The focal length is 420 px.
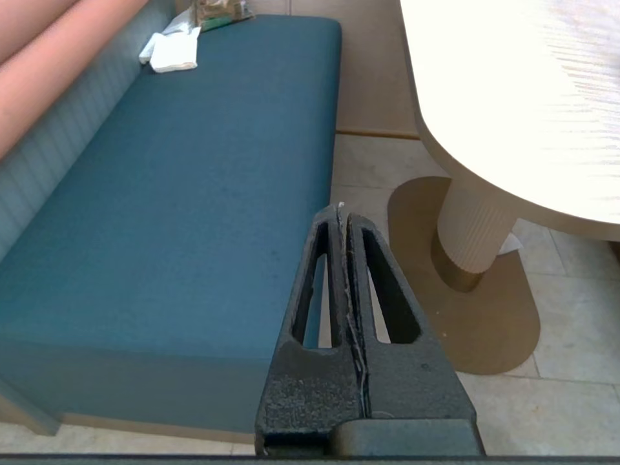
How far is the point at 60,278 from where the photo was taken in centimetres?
60.5

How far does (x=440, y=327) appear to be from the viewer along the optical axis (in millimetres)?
1076

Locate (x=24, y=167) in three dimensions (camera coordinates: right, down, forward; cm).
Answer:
(-46.3, -10.5, 66.4)

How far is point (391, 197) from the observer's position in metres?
1.411

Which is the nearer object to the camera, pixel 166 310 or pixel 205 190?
pixel 166 310

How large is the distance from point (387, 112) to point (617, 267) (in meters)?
0.923

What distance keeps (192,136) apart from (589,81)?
2.212 ft

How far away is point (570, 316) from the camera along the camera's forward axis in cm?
117.2

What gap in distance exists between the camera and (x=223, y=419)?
0.728 meters

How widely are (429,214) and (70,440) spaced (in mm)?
1131

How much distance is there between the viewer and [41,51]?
2.009 feet

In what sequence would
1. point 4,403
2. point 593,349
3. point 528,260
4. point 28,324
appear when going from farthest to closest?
point 528,260, point 593,349, point 4,403, point 28,324

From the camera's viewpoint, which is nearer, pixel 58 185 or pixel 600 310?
pixel 58 185

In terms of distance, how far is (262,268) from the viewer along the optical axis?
63.6 centimetres

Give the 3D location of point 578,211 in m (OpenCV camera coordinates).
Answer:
(0.215, -0.017, 0.339)

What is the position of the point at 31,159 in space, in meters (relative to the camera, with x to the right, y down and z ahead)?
(-0.463, -0.122, 0.681)

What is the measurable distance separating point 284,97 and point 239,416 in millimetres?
683

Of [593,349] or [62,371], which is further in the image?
[593,349]

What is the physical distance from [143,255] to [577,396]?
105.2cm

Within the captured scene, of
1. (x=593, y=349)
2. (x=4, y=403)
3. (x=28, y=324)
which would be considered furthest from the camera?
(x=593, y=349)

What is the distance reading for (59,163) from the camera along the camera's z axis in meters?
0.760

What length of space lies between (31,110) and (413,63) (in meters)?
0.533

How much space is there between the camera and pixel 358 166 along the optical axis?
1.563 meters
